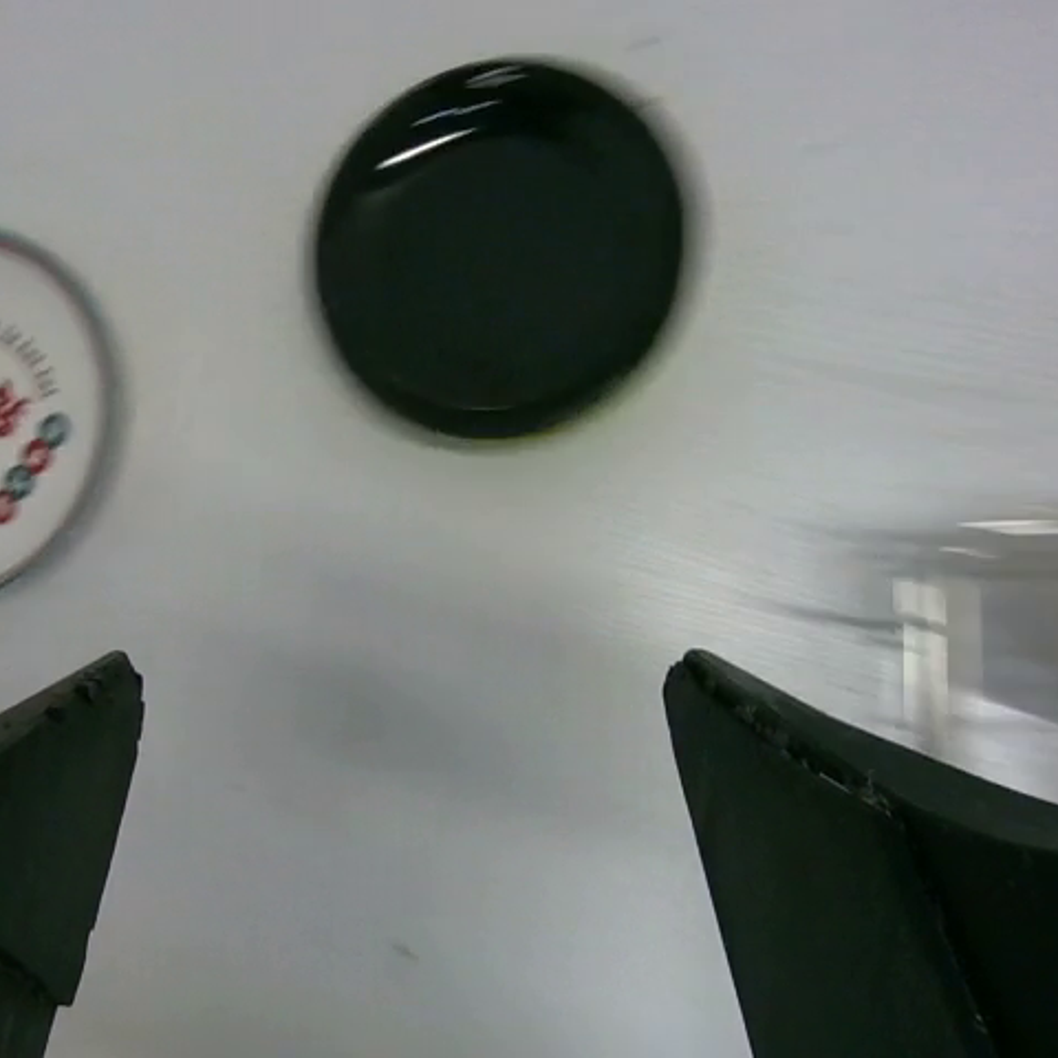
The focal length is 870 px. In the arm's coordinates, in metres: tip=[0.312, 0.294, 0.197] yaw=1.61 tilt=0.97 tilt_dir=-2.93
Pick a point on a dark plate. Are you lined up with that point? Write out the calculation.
Dark plate: at (501, 221)
Going straight down, the gripper lands at: (529, 648)
Error right in the image: about -0.004 m
Error up in the image: about 0.167 m
Image right, in the arm's axes = (cos(yaw), sin(yaw)) = (cos(1.61), sin(1.61)) = (-0.039, 0.999)
Image up, in the arm's axes = (-sin(yaw), cos(yaw)) = (-0.999, -0.039)
Move = error right * image right + error up * image up = -0.004 * (-0.039, 0.999) + 0.167 * (-0.999, -0.039) = (-0.167, -0.011) m
New position = tip + move = (0.312, 0.294) + (-0.167, -0.011) = (0.145, 0.283) m
Distance to move = sqrt((-0.167)^2 + (-0.011)^2) = 0.167 m
Lined up (within 0.02 m)? 0.167 >= 0.02, so no
